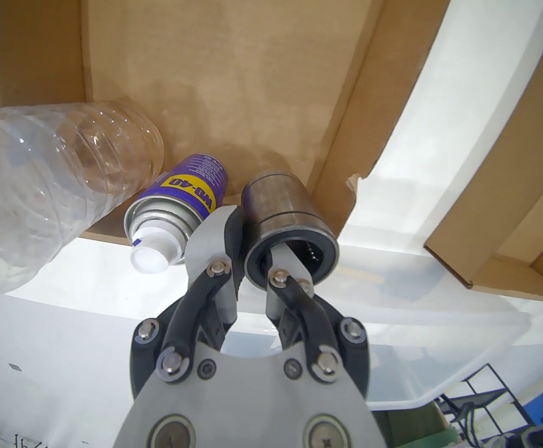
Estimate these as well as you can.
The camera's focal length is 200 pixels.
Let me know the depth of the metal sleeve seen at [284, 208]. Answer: Close to 0.118 metres.
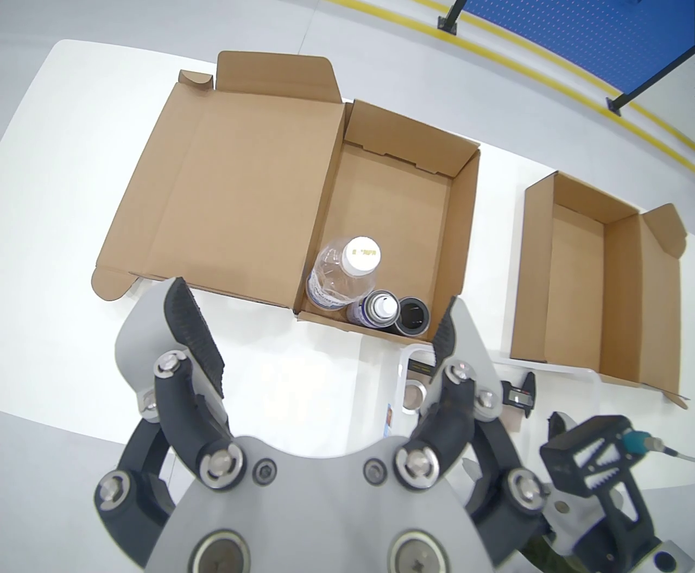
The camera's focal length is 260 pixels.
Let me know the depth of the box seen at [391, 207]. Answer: Close to 0.425 metres.
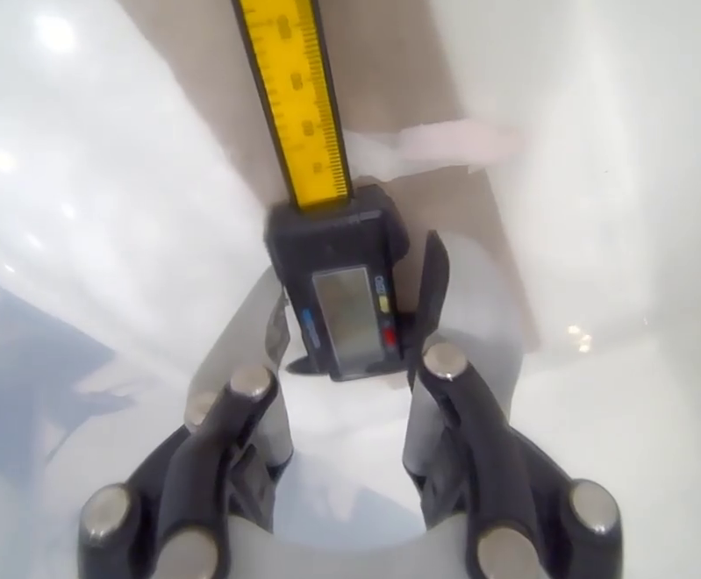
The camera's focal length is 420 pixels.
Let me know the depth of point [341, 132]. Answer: Close to 0.096 metres.
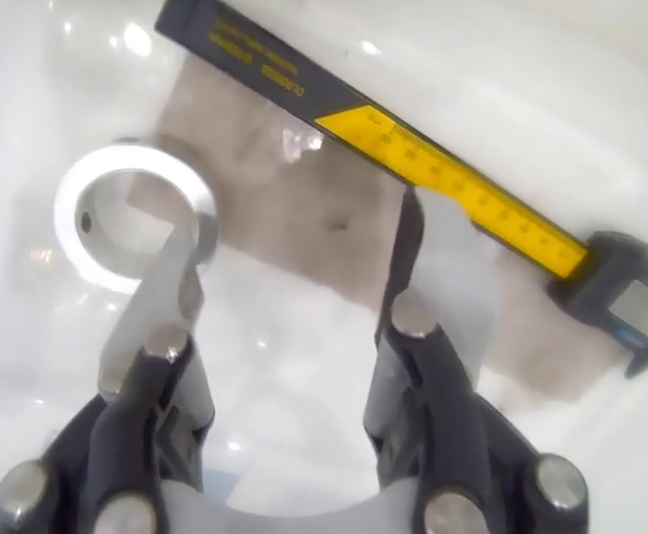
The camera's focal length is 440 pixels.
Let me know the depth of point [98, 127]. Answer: Close to 0.127 metres.
